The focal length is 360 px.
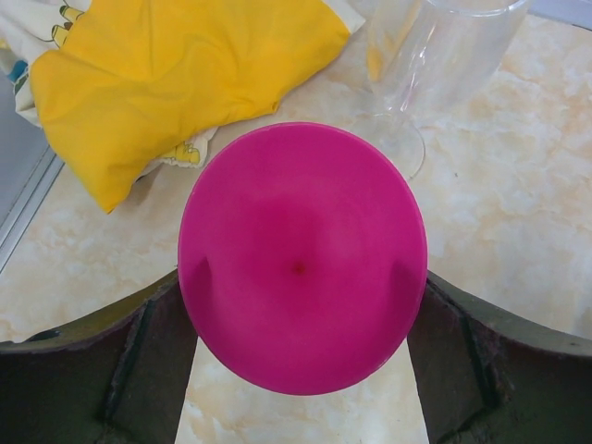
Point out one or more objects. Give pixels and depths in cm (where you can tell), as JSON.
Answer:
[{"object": "clear wine glass", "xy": [435, 55]}, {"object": "pink wine glass", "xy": [301, 250]}, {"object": "crumpled yellow cloth", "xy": [176, 74], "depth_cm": 29.2}]

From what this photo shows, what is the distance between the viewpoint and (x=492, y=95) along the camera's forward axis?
0.326 metres

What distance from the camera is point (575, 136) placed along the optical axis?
314 millimetres

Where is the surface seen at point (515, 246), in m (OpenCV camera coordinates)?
(0.175, 0.019, 0.292)

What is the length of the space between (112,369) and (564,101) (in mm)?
397

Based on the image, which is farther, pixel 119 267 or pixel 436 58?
pixel 119 267

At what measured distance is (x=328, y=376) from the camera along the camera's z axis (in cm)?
11.4

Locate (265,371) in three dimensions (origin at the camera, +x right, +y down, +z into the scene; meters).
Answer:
(-0.011, 0.047, 0.114)

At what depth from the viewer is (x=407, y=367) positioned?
0.272 meters

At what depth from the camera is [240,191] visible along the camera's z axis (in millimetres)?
130

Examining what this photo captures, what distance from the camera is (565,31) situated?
340 millimetres

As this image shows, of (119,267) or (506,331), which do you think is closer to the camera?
(506,331)

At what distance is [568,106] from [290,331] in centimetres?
34.1

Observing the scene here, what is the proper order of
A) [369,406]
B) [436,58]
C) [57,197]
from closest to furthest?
[436,58] → [369,406] → [57,197]

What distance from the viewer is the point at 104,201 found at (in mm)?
268

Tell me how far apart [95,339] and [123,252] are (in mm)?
252

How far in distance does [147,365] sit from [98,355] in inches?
0.96

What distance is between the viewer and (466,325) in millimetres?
86
